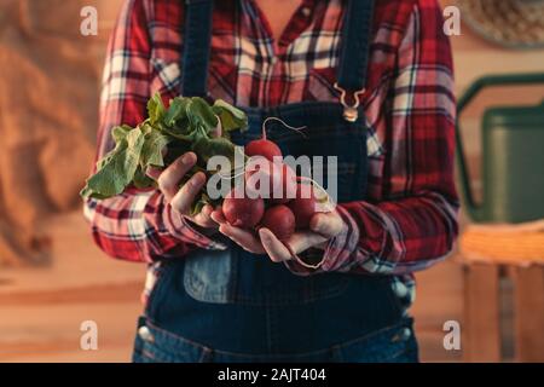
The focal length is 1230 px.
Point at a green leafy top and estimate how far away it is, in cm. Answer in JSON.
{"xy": [161, 136], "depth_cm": 133.3}
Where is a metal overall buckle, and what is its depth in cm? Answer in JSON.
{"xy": [348, 108], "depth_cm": 160.1}
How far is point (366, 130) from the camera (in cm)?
161.4
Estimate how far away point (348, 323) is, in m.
1.567
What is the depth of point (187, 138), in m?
1.343
